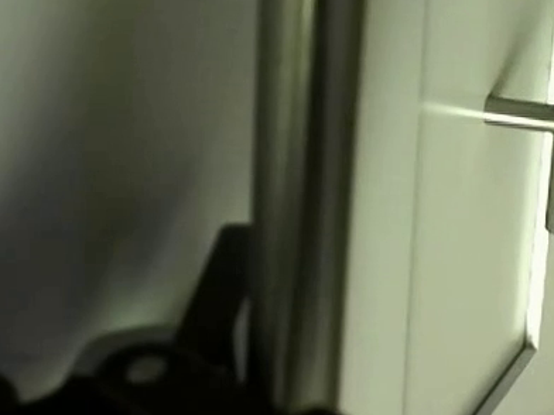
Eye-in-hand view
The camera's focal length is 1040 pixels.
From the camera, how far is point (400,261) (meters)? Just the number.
0.275
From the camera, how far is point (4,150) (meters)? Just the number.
0.120
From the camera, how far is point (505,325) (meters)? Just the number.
0.388
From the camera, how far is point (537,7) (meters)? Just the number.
0.348
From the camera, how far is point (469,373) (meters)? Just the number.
0.356
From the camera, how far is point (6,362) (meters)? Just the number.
0.129
